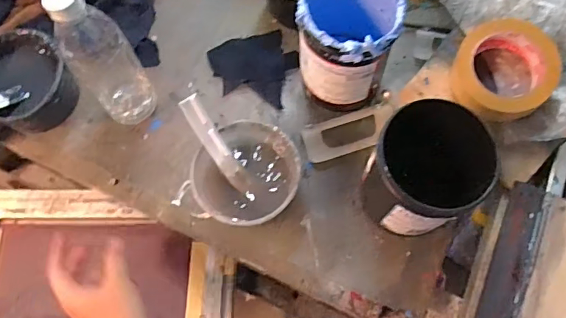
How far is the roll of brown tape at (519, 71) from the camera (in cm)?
56.6
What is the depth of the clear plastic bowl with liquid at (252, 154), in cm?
55.4
